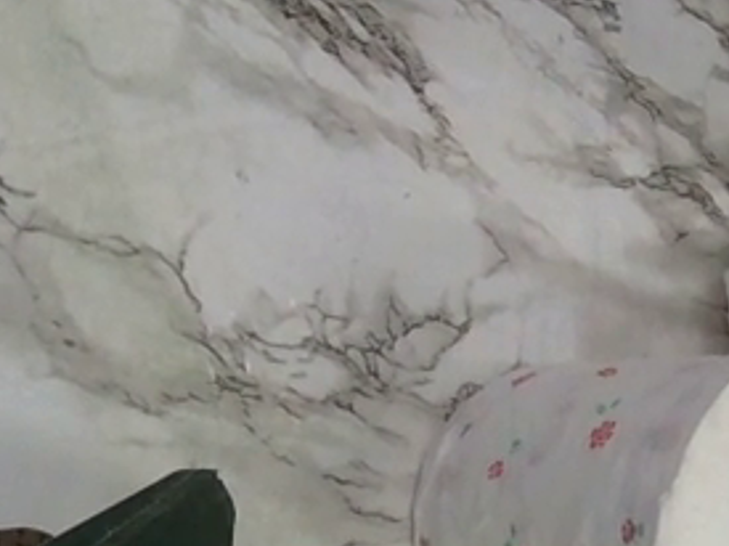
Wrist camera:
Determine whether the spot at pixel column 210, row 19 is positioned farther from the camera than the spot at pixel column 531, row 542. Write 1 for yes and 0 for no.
1

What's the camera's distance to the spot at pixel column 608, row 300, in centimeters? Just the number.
37.3

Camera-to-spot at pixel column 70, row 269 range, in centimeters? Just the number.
29.1

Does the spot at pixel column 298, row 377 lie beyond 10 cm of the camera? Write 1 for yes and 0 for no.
1

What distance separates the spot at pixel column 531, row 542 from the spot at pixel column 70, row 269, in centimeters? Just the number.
14.1

